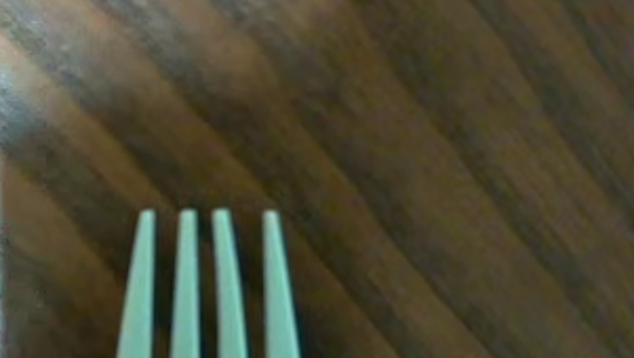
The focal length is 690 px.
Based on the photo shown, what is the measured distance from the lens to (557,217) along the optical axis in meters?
0.096

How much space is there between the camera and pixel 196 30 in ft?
0.265

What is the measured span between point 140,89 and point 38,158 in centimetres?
1.5

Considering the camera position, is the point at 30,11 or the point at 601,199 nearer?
the point at 30,11

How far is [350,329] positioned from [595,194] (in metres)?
0.036

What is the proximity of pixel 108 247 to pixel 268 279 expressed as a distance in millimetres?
21

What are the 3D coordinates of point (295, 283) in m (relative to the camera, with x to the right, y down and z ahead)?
(-0.003, 0.014, 0.090)

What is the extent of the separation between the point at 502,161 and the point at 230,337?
1.61 inches

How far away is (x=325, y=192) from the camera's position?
88 millimetres

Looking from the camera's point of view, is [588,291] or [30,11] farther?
[588,291]

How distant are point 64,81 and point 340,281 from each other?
4.3 cm

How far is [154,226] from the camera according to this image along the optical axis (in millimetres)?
83

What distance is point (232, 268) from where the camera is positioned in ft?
0.277

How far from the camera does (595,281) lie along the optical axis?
0.099m

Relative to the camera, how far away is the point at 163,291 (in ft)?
0.282

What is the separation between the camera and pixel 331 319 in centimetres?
9.2

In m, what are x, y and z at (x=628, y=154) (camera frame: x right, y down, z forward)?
(0.039, -0.003, 0.096)

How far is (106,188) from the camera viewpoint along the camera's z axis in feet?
0.269

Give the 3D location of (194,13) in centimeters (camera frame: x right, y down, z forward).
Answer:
(-1.4, -1.9, 8.0)

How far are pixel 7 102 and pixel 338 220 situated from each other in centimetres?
4.4
